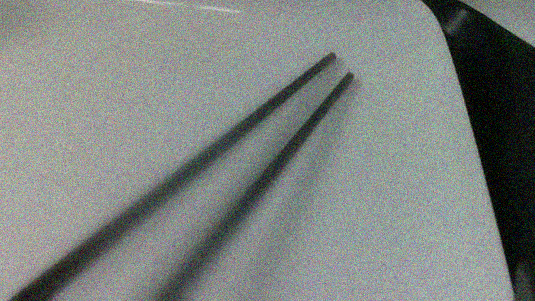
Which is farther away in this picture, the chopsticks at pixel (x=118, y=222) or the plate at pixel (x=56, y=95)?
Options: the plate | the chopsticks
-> the plate
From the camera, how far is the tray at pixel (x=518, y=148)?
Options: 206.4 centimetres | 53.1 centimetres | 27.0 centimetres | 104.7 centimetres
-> 27.0 centimetres
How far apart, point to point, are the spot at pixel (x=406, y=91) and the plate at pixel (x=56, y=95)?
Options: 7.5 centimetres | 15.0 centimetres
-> 15.0 centimetres
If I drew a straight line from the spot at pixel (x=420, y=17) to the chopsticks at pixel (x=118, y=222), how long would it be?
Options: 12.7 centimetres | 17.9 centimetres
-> 17.9 centimetres
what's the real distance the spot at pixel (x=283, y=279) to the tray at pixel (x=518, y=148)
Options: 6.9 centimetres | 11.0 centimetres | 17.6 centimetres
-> 11.0 centimetres
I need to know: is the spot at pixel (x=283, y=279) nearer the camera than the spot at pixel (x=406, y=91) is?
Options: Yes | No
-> Yes
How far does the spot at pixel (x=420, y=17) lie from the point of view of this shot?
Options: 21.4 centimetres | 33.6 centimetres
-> 33.6 centimetres
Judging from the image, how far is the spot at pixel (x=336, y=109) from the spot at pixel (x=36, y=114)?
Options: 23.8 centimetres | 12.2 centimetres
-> 12.2 centimetres
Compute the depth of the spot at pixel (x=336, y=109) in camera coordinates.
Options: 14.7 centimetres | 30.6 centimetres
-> 30.6 centimetres
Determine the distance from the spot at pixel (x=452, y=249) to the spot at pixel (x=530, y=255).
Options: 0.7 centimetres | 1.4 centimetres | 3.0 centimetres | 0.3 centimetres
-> 3.0 centimetres
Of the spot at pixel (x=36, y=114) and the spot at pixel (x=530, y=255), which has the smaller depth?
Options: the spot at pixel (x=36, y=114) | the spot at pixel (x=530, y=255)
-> the spot at pixel (x=530, y=255)
